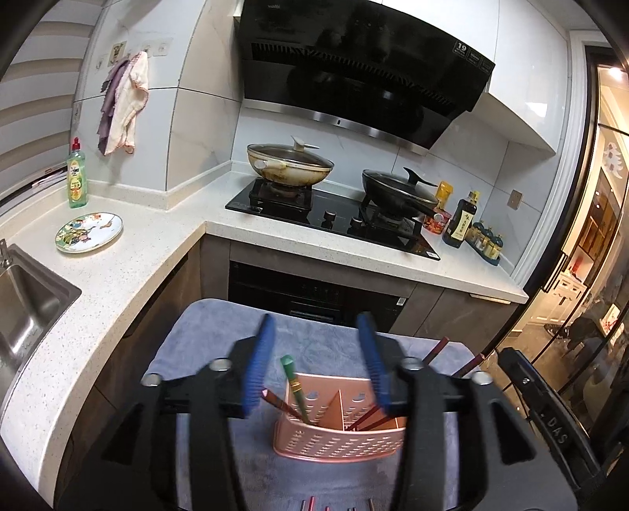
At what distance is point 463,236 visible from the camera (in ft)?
3.128

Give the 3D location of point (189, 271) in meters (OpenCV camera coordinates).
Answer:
(-0.350, 0.045, 0.610)

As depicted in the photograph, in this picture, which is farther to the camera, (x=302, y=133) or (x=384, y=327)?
(x=302, y=133)

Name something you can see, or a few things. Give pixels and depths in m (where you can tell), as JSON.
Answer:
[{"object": "green-tipped chopstick", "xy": [294, 387]}, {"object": "soap bottle", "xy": [77, 177]}, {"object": "grey-blue cloth", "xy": [315, 346], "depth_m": 0.435}, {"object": "sink", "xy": [24, 315]}, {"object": "hob", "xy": [334, 220], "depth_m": 0.826}, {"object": "pink perforated utensil holder", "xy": [340, 434], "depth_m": 0.182}]

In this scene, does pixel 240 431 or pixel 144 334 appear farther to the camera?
pixel 144 334

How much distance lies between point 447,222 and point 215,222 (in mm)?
1008

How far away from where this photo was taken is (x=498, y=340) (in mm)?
929

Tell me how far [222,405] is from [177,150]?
0.719 meters

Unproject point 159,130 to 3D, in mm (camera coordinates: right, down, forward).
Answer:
(-424, -338, 490)

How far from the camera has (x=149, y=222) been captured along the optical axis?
0.526 m

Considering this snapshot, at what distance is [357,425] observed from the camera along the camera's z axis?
0.251 metres

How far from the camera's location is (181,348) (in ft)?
1.150

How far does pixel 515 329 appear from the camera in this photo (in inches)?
69.00

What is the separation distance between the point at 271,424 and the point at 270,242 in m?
0.461

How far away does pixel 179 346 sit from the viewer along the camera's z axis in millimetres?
350

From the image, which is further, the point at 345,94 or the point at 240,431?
the point at 345,94

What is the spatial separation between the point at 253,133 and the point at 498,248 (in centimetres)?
131.4

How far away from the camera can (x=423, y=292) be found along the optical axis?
746 millimetres
